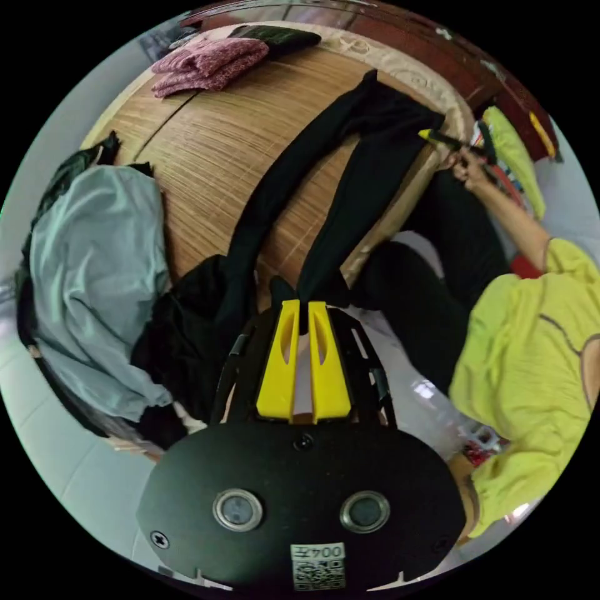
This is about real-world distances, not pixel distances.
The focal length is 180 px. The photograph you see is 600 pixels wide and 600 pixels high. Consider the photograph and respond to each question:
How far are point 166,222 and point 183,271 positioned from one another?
14.8cm

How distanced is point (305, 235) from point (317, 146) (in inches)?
8.36

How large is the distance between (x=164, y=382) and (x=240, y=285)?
0.954 feet

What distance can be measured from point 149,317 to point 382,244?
0.605 m

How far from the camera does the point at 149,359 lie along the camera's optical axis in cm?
30.4

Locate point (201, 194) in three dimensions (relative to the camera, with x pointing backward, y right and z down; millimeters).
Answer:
(-339, -245, -272)

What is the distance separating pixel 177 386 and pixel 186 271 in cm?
27.7

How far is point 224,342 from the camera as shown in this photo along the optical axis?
33.3 cm

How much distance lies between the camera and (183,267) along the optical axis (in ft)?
1.227

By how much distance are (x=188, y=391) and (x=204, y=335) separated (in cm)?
17.7

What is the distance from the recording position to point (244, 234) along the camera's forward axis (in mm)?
337

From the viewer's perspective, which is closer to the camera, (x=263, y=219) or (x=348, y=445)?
(x=348, y=445)

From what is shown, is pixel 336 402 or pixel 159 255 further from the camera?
pixel 159 255

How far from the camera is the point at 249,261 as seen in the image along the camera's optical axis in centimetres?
34.0

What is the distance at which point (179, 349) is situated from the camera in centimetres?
34.1

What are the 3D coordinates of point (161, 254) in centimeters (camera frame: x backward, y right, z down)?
(-33.7, -34.0, -12.3)

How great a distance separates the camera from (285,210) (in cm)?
34.9

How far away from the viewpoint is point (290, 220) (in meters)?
0.353

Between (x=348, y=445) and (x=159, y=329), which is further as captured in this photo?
(x=159, y=329)

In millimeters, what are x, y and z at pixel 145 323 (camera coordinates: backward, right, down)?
(-345, -402, 46)

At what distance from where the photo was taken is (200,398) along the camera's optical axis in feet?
1.164
